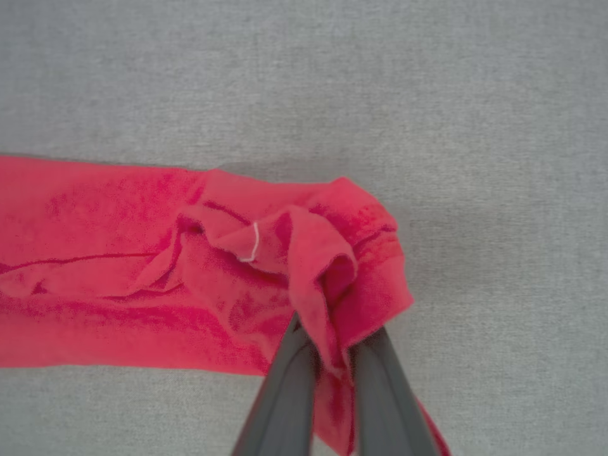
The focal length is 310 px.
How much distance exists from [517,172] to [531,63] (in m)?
0.065

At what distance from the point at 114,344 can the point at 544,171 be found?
256 mm

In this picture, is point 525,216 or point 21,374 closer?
point 525,216

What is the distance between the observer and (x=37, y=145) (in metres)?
0.187

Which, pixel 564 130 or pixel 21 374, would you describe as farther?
pixel 21 374

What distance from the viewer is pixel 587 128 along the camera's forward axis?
6.31 inches

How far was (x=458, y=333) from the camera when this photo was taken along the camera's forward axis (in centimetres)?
16.6

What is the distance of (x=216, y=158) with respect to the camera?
176 millimetres

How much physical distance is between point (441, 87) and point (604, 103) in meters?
0.096

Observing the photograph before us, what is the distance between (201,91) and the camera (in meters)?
0.178

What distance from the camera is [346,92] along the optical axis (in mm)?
171

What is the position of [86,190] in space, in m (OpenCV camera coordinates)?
(-0.117, -0.020, 0.174)

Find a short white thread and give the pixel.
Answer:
[254, 244]

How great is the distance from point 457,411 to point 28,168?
278mm

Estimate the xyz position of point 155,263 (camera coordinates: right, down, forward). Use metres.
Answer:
(-0.077, 0.019, 0.167)

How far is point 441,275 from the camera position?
16.5 centimetres

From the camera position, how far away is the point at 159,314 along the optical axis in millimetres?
177
